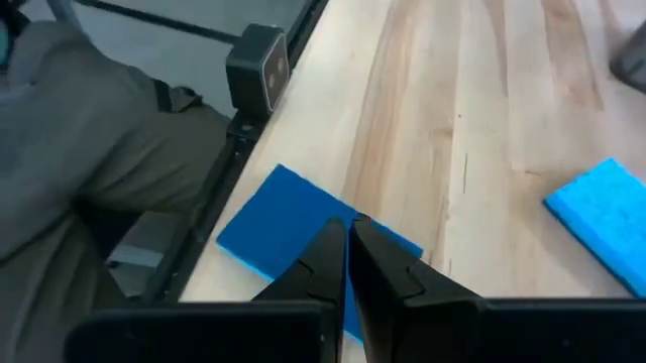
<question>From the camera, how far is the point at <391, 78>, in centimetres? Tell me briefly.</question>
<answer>From the lens, the point at <391, 78> is about 28.7 cm away.</answer>
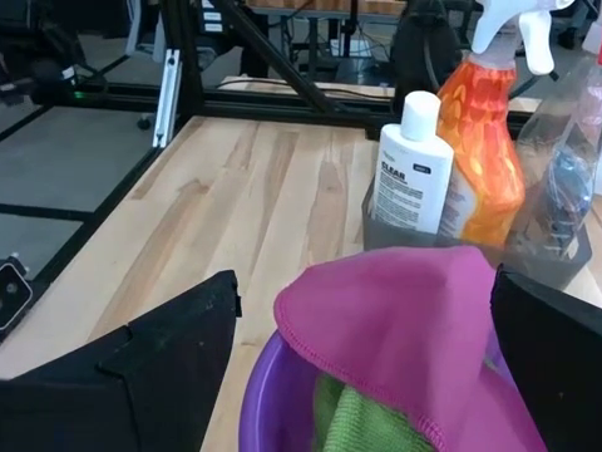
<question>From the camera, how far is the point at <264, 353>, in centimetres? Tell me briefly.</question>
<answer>From the lens, the point at <264, 353> is about 19.5 cm away.</answer>
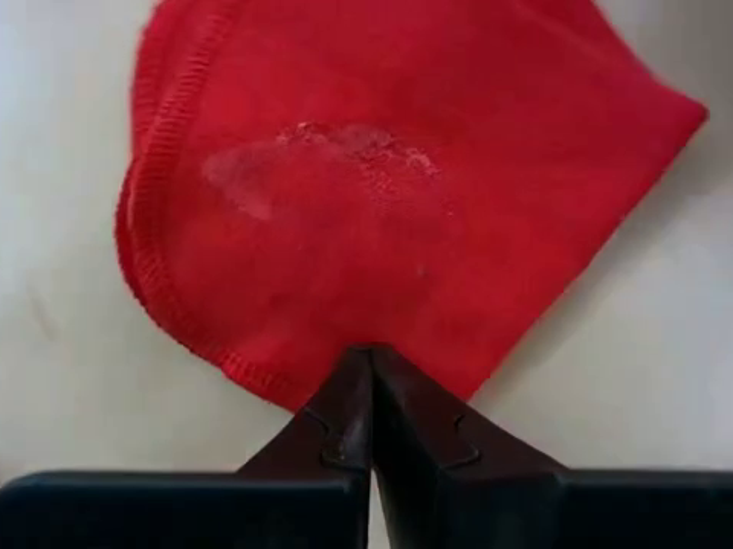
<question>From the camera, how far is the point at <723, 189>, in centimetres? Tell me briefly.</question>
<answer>From the lens, the point at <723, 189> is about 9.9 cm away.</answer>
